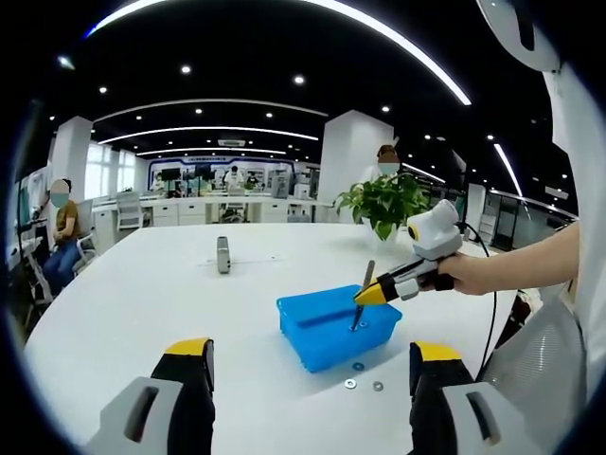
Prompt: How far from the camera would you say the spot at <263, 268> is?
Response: ~52.8 centimetres

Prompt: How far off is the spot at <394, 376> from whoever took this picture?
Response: ~21.5 centimetres

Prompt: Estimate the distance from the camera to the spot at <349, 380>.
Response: ~21.2 centimetres

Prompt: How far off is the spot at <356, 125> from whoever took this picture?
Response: ~268.5 centimetres

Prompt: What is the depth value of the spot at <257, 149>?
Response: ~484.1 centimetres

